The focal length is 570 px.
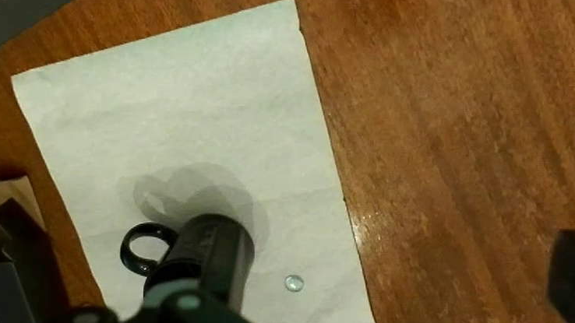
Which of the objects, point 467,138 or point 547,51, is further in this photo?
point 467,138

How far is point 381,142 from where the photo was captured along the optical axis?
1.708ft

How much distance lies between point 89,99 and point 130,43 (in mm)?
69

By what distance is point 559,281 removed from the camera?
0.15m

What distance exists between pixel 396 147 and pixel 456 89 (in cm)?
7.2

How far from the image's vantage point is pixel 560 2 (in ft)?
1.53

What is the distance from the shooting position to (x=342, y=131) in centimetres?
52.2

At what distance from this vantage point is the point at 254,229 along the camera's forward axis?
0.57 metres

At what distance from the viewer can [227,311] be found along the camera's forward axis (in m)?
0.11

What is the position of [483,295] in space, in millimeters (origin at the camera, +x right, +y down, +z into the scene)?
(193, 132, 559)

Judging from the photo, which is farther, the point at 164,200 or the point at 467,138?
the point at 164,200

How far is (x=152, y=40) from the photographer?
51.5 cm

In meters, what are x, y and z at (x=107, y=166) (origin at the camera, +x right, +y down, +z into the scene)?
(-0.177, 0.005, 0.562)

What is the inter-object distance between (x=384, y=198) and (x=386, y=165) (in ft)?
0.11

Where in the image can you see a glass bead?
[294,282]

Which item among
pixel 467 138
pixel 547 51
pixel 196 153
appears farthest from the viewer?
pixel 196 153

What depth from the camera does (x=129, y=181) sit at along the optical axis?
565 millimetres

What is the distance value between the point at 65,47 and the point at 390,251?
0.36 metres
